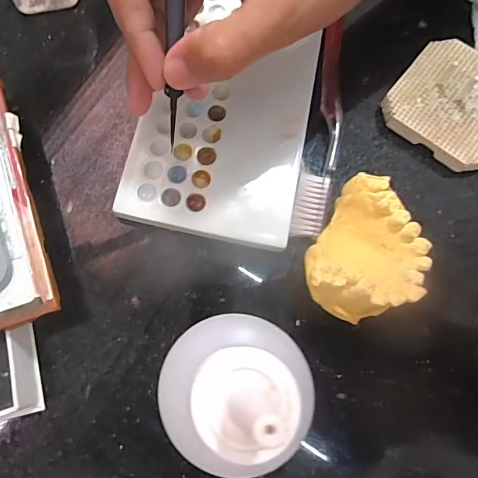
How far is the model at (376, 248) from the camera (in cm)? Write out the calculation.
Endpoints: (358, 173), (358, 323)
Real size ≈ 7.3 cm
Apparent size = 323 − 173 = 150 px
Focal length ≈ 410 px
Distance from the camera = focal length × real size / apparent size = 410 × 7.3 / 150 = 20.0 cm
